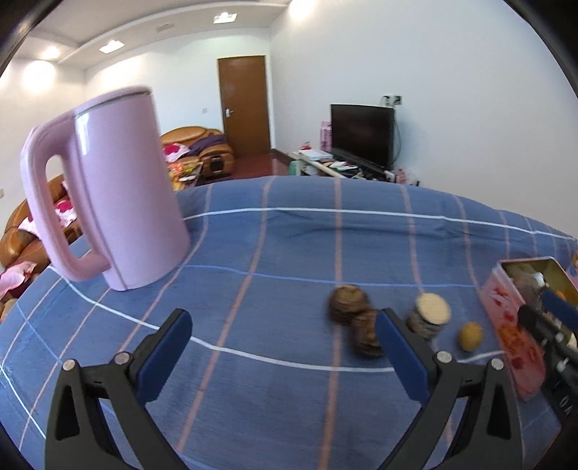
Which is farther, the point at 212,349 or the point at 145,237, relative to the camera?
the point at 145,237

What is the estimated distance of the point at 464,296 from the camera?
0.581 feet

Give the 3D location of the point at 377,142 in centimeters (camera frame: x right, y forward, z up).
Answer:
(66.4, 132.1, 73.1)

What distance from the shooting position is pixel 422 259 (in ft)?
0.715

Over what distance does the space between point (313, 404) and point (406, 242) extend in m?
0.199

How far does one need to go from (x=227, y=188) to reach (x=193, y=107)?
3994 mm

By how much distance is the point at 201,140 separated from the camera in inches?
116.44

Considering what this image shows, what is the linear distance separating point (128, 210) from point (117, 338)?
4.97 inches

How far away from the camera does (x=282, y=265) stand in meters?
0.235

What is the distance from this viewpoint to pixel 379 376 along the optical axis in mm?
131

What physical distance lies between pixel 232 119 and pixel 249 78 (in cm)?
87.9

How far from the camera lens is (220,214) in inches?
11.44

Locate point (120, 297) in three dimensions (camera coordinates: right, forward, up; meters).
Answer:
(-0.187, 0.202, -0.058)

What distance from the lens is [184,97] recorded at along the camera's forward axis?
2.953 m

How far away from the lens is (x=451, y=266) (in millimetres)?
208

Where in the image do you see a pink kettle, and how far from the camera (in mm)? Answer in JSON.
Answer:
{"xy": [108, 191], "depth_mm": 157}

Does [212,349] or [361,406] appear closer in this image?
[361,406]

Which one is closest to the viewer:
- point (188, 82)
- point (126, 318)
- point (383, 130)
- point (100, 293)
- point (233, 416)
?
point (233, 416)
